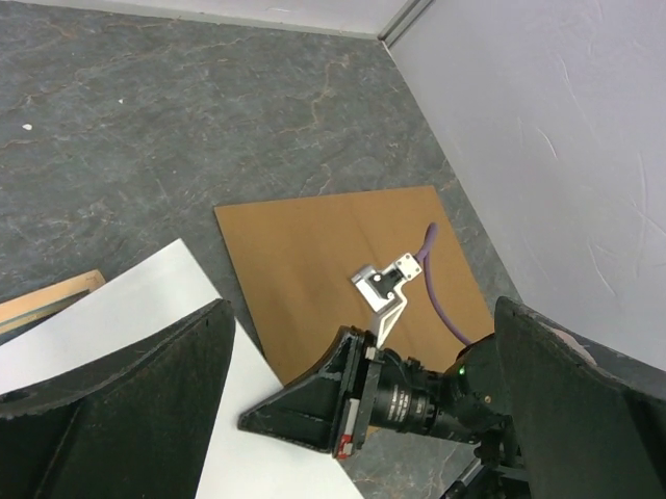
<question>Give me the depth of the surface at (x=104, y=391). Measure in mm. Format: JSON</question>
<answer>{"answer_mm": 79}</answer>
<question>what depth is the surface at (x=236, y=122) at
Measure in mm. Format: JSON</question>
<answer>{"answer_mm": 596}</answer>
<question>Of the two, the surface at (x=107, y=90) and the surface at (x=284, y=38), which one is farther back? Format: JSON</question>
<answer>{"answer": "surface at (x=284, y=38)"}</answer>
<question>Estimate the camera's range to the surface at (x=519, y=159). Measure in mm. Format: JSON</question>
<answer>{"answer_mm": 785}</answer>
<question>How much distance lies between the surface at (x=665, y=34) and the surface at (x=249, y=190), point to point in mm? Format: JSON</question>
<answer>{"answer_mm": 610}</answer>
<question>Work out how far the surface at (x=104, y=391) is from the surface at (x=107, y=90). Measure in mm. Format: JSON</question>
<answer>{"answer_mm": 520}</answer>
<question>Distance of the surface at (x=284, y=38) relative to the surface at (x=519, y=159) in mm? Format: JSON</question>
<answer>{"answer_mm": 451}</answer>
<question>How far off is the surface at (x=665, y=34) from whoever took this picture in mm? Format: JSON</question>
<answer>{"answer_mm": 588}</answer>
